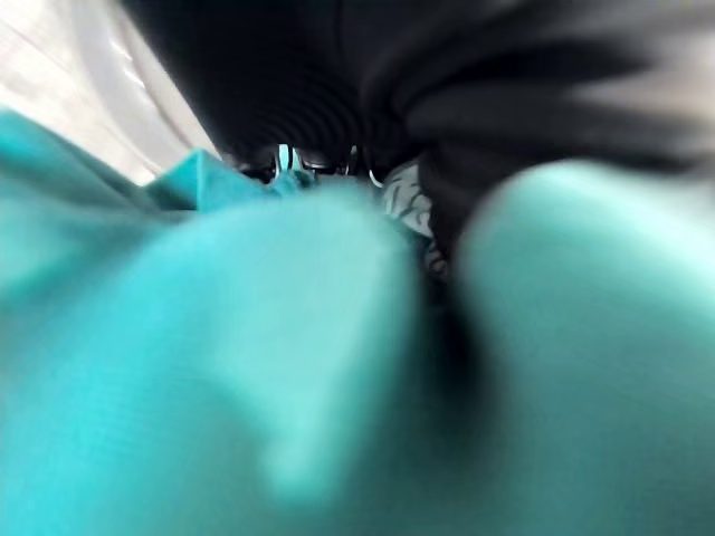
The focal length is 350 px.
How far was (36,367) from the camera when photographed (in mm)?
34

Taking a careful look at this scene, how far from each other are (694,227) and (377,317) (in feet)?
0.104

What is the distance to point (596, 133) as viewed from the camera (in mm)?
75

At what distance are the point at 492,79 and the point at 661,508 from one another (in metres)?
0.079

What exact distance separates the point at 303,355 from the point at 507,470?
22 millimetres

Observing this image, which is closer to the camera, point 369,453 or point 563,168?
point 369,453

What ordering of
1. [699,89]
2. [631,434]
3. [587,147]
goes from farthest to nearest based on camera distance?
[587,147] > [699,89] > [631,434]

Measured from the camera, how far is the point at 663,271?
31 mm

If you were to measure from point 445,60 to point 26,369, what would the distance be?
8.5 cm

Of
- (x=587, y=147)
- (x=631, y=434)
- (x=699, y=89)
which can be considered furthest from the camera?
(x=587, y=147)

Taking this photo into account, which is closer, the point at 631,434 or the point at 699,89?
the point at 631,434

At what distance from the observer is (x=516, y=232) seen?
3.9 centimetres

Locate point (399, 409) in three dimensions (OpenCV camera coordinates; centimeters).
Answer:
(0.3, 1.2, 3.5)

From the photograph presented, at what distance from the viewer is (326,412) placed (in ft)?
0.109

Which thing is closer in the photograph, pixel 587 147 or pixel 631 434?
pixel 631 434

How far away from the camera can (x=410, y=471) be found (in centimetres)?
3.2

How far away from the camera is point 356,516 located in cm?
3.0

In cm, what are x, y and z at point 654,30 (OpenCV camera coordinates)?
(4.4, -3.9, 5.2)

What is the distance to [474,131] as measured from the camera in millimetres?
93

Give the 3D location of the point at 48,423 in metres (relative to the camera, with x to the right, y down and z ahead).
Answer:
(-0.028, 0.012, 0.031)

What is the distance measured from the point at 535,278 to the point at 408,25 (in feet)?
0.224

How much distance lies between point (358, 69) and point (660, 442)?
0.314ft

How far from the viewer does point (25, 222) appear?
0.042 metres
